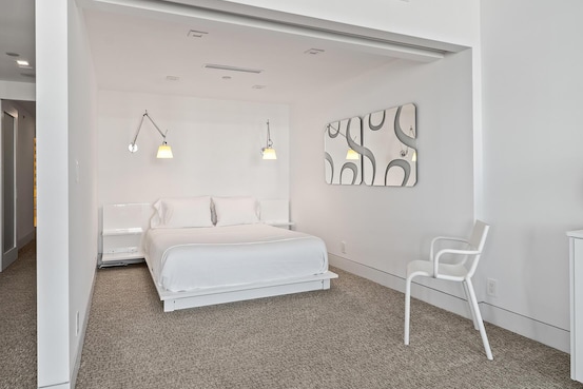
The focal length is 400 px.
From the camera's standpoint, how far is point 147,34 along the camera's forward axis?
11.0 ft

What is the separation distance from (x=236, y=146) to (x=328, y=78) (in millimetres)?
1970

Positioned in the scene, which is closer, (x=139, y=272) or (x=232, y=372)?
(x=232, y=372)

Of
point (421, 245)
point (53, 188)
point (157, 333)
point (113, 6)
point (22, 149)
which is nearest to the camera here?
point (53, 188)

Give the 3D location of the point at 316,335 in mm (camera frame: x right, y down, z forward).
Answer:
(187, 1053, 3007)

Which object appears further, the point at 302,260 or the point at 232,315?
the point at 302,260

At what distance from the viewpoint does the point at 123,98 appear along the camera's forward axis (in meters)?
5.51

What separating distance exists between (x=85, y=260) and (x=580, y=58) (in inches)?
152

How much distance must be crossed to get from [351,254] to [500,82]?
2.58 m

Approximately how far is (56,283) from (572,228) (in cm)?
311

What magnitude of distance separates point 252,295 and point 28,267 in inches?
135

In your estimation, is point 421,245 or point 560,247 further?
point 421,245

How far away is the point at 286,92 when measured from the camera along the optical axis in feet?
18.4

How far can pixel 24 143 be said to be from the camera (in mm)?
7022

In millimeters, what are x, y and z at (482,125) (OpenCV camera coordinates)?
(1559, -561, 3301)

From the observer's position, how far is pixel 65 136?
6.65ft

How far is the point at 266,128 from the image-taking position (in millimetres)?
6366

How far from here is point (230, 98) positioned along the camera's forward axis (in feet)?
19.7

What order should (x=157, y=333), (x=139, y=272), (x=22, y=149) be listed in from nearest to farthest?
1. (x=157, y=333)
2. (x=139, y=272)
3. (x=22, y=149)

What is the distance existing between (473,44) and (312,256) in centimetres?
239

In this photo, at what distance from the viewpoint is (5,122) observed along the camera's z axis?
5.38 meters

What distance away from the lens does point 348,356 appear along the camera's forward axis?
266 centimetres

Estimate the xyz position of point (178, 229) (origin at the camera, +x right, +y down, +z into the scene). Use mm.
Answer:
(-1471, 452, 5203)
